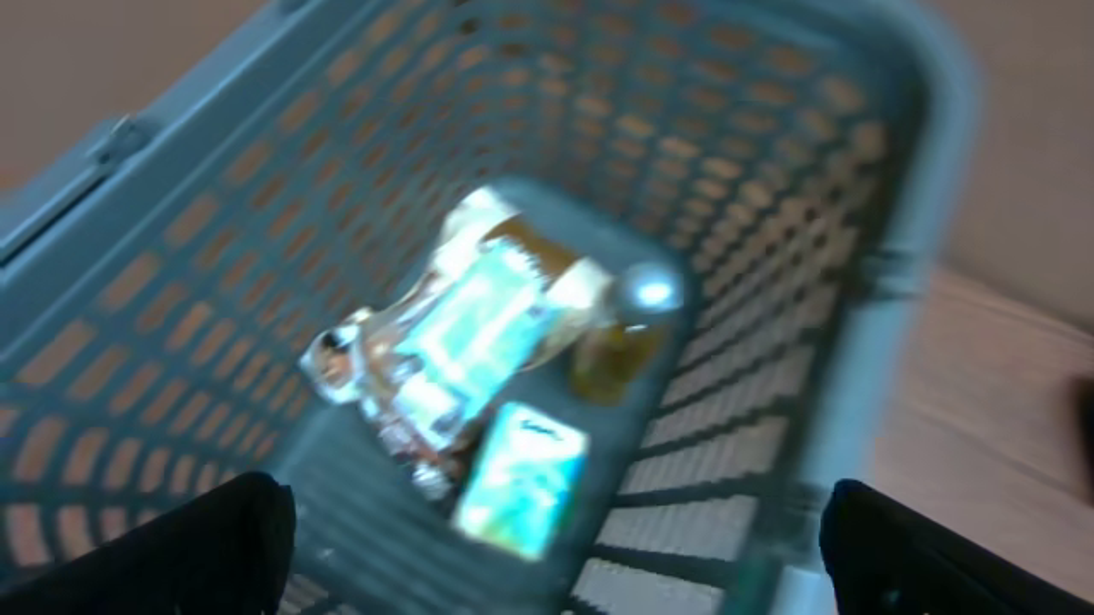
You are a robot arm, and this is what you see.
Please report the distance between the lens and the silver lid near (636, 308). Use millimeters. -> 299 mm
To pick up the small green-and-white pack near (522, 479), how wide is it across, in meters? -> 0.06 m
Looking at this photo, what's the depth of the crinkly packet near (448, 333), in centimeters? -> 39 cm
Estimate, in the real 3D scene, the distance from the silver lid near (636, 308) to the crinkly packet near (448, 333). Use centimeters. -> 15 cm
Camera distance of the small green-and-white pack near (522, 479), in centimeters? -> 30 cm
